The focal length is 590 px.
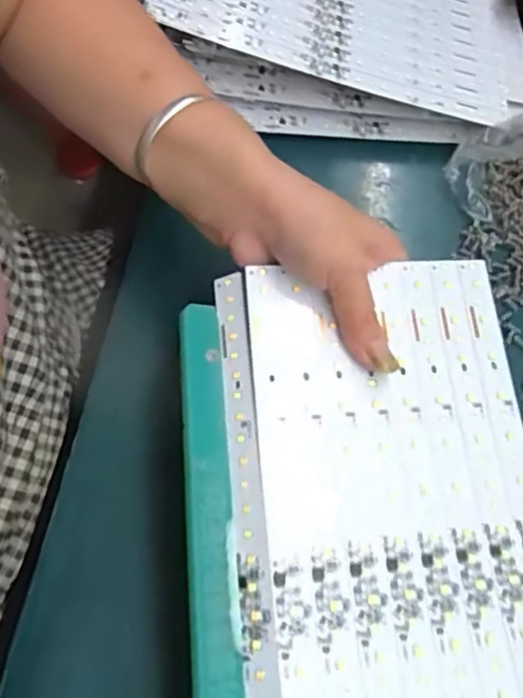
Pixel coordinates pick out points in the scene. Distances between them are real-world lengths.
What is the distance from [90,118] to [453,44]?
296mm

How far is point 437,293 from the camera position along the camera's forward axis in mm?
327

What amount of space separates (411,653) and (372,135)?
1.073ft

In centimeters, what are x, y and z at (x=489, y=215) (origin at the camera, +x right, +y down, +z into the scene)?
(16.7, -9.9, 42.2)

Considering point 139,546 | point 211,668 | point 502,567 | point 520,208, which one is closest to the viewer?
point 211,668

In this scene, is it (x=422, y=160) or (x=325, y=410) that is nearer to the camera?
(x=325, y=410)

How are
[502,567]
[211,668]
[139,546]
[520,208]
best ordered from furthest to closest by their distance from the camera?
[520,208]
[139,546]
[502,567]
[211,668]

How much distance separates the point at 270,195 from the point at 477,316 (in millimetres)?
133

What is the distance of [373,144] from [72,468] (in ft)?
1.002

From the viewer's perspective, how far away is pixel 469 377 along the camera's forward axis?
12.66 inches

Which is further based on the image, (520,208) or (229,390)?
(520,208)

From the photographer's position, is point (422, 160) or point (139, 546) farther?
point (422, 160)

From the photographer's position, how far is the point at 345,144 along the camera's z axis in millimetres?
436

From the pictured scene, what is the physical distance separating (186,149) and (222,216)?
0.040 meters

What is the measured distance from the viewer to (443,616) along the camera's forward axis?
0.293 m

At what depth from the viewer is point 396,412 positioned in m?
0.312

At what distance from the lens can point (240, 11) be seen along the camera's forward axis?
0.380 m

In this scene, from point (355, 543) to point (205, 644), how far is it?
0.074 meters

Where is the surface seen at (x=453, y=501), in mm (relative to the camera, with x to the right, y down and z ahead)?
(91, 67, 306)

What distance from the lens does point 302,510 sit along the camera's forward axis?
0.958 feet

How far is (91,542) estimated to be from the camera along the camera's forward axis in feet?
1.185

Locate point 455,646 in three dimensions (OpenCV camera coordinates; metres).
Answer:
(0.083, 0.121, 0.291)

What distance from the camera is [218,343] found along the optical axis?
315mm
